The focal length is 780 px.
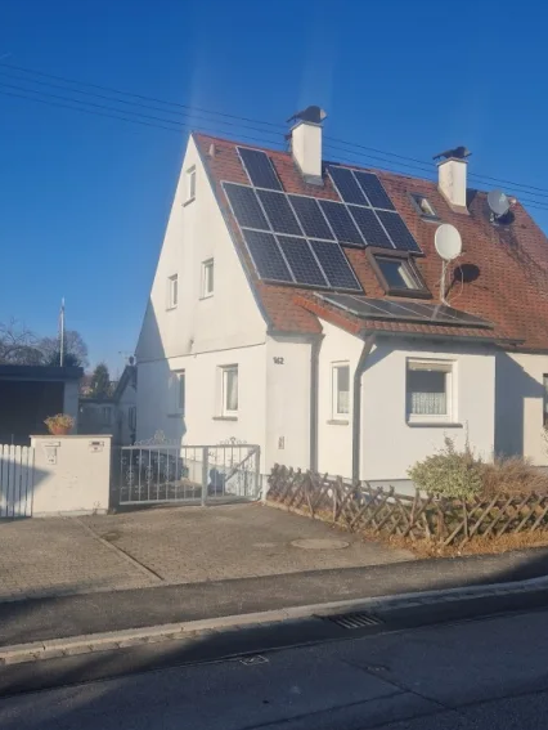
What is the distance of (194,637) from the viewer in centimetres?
731

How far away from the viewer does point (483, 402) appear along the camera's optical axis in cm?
1591

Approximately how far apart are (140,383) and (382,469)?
435 inches

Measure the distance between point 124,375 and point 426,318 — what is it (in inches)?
551

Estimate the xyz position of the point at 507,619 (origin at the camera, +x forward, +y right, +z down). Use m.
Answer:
(8.05, 2.41, 2.63)

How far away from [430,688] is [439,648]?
3.81 feet

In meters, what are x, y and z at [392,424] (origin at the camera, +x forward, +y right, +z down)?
(14.84, 2.26, 1.12)

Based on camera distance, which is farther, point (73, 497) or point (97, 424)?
point (97, 424)

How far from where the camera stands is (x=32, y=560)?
10.2m

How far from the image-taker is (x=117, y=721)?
519 centimetres

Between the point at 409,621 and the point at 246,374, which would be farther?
the point at 246,374

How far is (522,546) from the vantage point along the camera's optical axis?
38.7ft

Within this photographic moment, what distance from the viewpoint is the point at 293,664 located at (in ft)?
21.3

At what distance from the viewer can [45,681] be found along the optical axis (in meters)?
6.05

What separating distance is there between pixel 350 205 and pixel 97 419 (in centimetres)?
1606

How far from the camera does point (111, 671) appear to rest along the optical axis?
6306mm

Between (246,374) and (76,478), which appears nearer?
(76,478)

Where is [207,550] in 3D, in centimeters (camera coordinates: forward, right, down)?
(1116, -95, 265)

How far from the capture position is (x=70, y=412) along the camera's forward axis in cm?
2166

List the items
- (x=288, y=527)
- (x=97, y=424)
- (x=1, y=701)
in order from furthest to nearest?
(x=97, y=424), (x=288, y=527), (x=1, y=701)

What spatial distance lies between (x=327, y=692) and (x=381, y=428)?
9157 mm

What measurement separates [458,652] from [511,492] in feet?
19.1

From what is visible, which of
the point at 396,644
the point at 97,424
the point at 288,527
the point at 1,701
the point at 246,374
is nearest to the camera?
the point at 1,701
